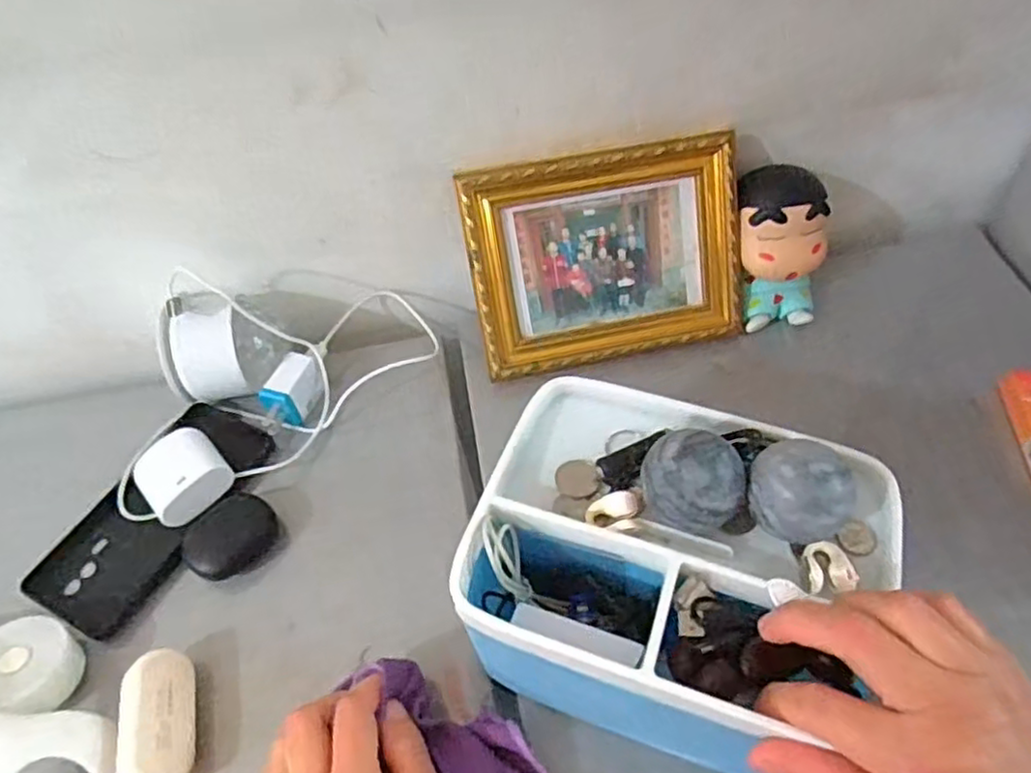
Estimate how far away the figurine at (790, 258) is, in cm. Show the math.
Endpoints: (782, 163), (789, 325)
Real size ≈ 12.6 cm
Size in the image = √((789 - 782)² + (325 - 163)²) = 162 px
Focal length ≈ 690 px
Depth = focal length · real size / size in the image = 690 · 12.6 / 162 = 53.7 cm
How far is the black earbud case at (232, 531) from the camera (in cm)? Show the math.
Endpoints: (193, 572), (270, 504)
Real size ≈ 6.9 cm
Size in the image = √((270 - 193)² + (572 - 504)²) = 103 px
Depth = focal length · real size / size in the image = 690 · 6.9 / 103 = 46.2 cm
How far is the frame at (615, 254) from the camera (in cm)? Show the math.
Endpoints: (471, 278), (739, 232)
Real size ≈ 20.7 cm
Size in the image = √((739 - 471)² + (278 - 232)²) = 272 px
Depth = focal length · real size / size in the image = 690 · 20.7 / 272 = 52.5 cm
